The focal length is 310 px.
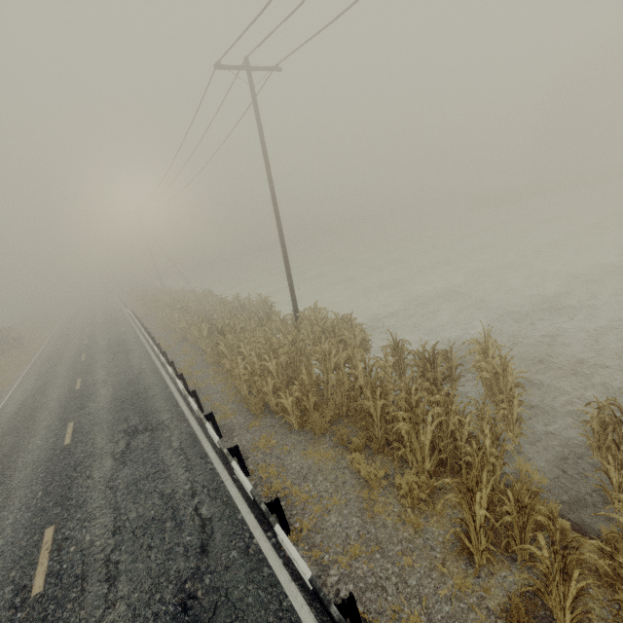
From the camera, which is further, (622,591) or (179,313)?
(179,313)

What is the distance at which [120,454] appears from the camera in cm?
923

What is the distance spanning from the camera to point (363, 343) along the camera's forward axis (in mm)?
11625

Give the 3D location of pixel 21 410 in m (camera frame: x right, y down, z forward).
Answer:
(-13.57, 4.63, 14.60)

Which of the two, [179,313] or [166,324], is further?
[166,324]

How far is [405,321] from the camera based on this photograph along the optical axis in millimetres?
14930

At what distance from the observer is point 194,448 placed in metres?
8.77

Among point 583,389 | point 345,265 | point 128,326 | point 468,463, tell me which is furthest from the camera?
point 345,265

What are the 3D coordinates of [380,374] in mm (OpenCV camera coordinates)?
(1762, 1612, 7996)

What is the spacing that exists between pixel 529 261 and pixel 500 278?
3.91 m

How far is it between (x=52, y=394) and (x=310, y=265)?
30.7m

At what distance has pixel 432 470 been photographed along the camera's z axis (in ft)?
20.6

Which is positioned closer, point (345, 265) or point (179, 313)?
point (179, 313)

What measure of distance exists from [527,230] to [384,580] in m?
32.8

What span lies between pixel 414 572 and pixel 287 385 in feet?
23.0

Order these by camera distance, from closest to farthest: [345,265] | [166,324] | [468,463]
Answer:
[468,463], [166,324], [345,265]

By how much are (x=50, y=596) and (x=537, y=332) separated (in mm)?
14480

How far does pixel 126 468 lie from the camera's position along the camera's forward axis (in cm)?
852

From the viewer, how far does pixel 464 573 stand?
4633 mm

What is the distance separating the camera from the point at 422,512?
565 cm

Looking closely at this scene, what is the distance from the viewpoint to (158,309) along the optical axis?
27875 millimetres

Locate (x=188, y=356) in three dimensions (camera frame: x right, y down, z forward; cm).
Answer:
(-660, 243, 1670)

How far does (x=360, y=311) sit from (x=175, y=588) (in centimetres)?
1475
